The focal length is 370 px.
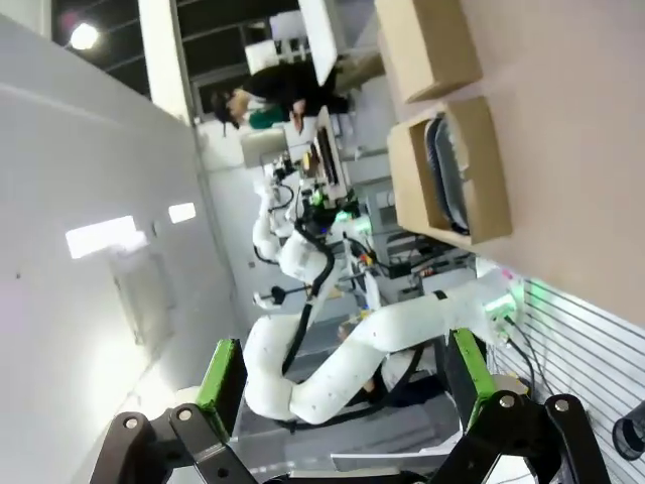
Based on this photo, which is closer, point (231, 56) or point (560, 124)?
point (560, 124)

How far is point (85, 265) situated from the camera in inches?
83.36

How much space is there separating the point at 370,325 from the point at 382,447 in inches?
125.32

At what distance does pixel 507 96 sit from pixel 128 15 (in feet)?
19.342

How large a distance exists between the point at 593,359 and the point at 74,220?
2.699m

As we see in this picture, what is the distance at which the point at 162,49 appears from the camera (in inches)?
178.20

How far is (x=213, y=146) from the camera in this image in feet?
18.359

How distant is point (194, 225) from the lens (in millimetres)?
4780

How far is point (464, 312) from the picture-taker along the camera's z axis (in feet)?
2.807

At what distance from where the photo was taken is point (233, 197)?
19.224ft

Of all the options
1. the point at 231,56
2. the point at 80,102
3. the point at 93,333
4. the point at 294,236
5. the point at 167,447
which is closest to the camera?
the point at 167,447

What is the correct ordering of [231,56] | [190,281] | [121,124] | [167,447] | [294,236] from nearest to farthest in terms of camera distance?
1. [167,447]
2. [294,236]
3. [121,124]
4. [190,281]
5. [231,56]

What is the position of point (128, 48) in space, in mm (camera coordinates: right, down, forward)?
(-2877, -2989, 4361)

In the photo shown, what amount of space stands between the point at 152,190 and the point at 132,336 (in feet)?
5.628

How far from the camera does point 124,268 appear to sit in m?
2.665

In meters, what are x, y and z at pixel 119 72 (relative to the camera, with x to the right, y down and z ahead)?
(-3.020, -2.652, 4.451)

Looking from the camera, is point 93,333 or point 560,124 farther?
point 93,333

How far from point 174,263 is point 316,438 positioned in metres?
2.488

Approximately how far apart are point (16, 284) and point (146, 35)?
15.263 ft

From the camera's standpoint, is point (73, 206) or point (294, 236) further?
point (73, 206)

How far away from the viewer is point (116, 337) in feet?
7.512

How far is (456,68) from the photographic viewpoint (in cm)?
52.4

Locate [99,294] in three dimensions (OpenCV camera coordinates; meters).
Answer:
(-1.545, 0.309, 2.217)
